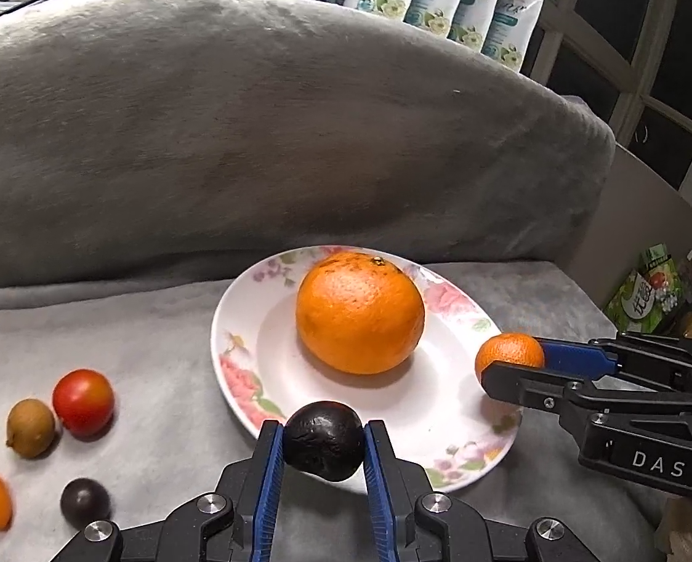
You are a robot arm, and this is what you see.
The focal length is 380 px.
Prompt: ok so the small dark purple fruit located at (85, 503) and the round red tomato located at (83, 403), which one is further away from the camera in this shot
Return JSON.
Response: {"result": "round red tomato"}

Prompt: ok so point (369, 550) and the large orange located at (359, 313), which one is further away from the camera in this shot
Return JSON.
Response: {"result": "large orange located at (359, 313)"}

Prompt: ok so point (241, 84) and the brown kiwi-like fruit located at (29, 428), which one is further away from the camera in this shot
Return JSON.
Response: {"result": "point (241, 84)"}

